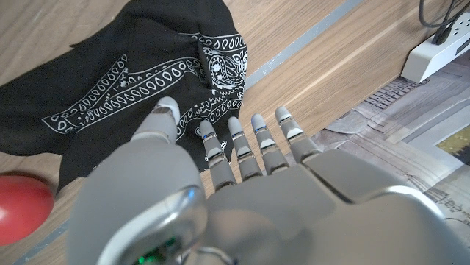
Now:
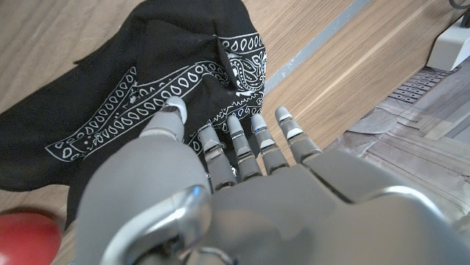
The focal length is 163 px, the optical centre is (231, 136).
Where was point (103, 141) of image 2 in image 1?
[94, 119]
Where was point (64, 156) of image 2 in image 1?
[60, 128]
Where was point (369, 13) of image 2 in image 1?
[347, 23]
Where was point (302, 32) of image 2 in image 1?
[283, 35]
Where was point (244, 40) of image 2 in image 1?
[226, 40]
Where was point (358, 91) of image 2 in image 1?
[335, 93]
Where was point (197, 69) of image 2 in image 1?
[181, 66]
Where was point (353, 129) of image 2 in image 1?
[330, 128]
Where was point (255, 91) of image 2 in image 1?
[236, 86]
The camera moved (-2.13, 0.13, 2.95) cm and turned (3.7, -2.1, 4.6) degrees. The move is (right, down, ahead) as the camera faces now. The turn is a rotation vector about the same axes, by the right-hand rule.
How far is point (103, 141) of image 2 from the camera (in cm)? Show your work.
Same point in image 1: (94, 119)
Lens distortion: small
With the camera's turn undone = (94, 119) rotated by (-3.7, 2.1, -4.6) degrees = (104, 140)
Parallax in x = 104 − 103 = 1 px, too small to triangulate
Estimated depth ≈ 16.6 cm
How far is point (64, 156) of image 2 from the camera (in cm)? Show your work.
Same point in image 1: (60, 128)
Lens distortion: small
With the camera's turn undone = (60, 128) rotated by (-3.7, 2.1, -4.6) degrees = (72, 152)
Parallax in x = 72 − 64 = 8 px, too small to triangulate
Estimated depth ≈ 17.1 cm
